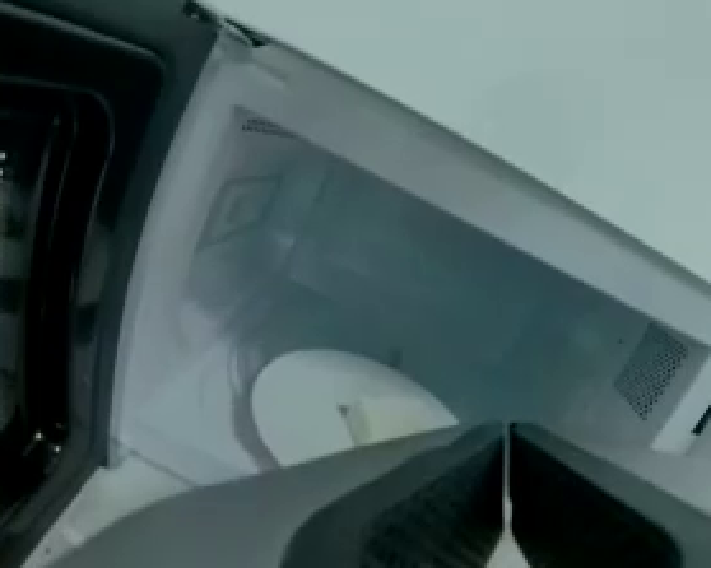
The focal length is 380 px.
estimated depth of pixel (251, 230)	35.1 cm
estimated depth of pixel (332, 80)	14.3 cm
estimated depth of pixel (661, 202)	44.1 cm
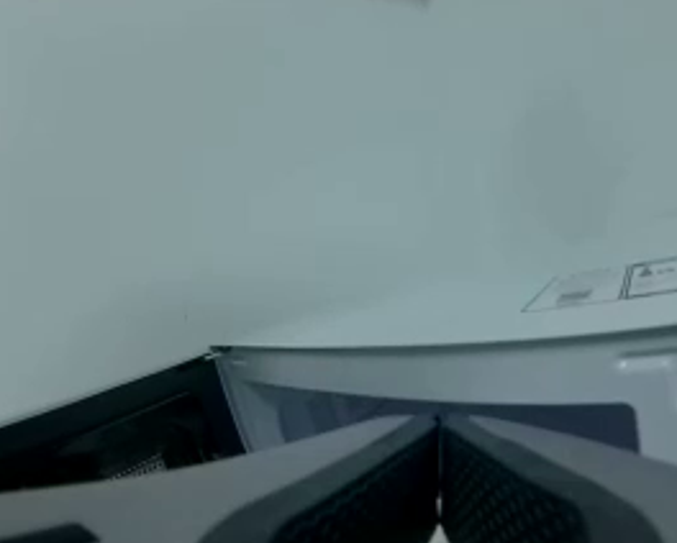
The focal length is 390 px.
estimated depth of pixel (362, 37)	62.8 cm
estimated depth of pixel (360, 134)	60.9 cm
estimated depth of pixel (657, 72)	33.5 cm
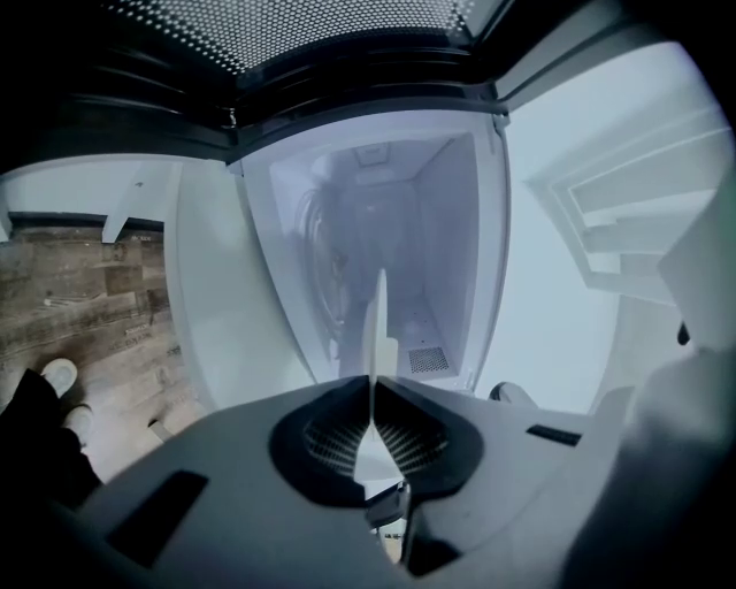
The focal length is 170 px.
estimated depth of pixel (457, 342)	21.2 cm
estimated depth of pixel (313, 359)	20.8 cm
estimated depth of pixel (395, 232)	36.8 cm
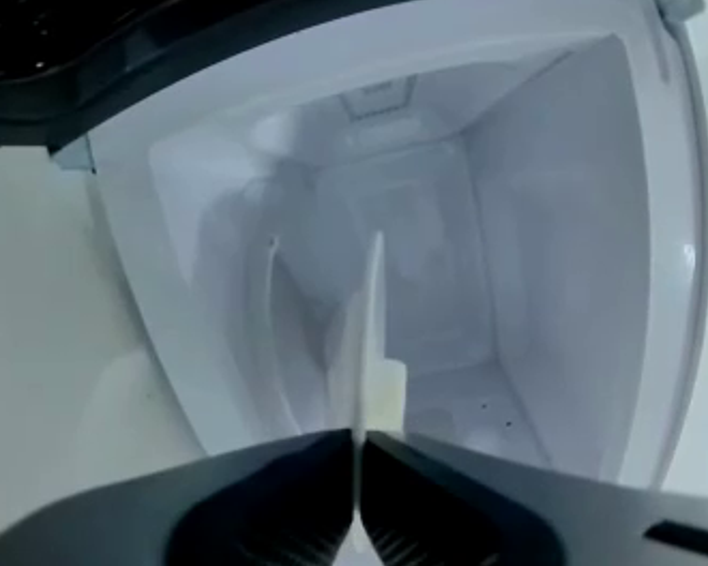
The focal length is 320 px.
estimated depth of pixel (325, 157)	30.5 cm
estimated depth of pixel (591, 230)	13.3 cm
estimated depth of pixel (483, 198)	29.7 cm
